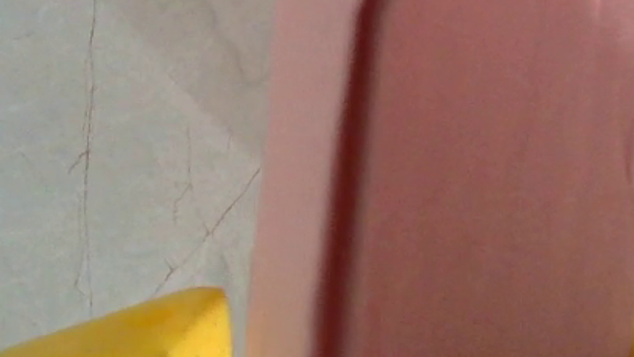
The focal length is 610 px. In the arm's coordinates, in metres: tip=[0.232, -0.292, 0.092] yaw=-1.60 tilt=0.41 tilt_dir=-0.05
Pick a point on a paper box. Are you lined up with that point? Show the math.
Paper box: at (483, 102)
Going straight down, the gripper lands at: (401, 319)
Gap right in the image ≈ 0.009 m
Gap up in the image ≈ 0.035 m
Image right, in the arm's axes = (cos(yaw), sin(yaw)) = (cos(-1.60), sin(-1.60)) = (-0.029, -1.000)
Image up, in the arm's axes = (-sin(yaw), cos(yaw)) = (1.000, -0.029)
Move = gap right × image right + gap up × image up = 0.009 × (-0.029, -1.000) + 0.035 × (1.000, -0.029) = (0.035, -0.010) m
New position = tip + move = (0.232, -0.292) + (0.035, -0.010) = (0.267, -0.302) m
Length of the move = √(0.035² + (-0.010)²) = 0.036 m
Lined up (within 0.02 m)? 0.036 ≥ 0.02, so no
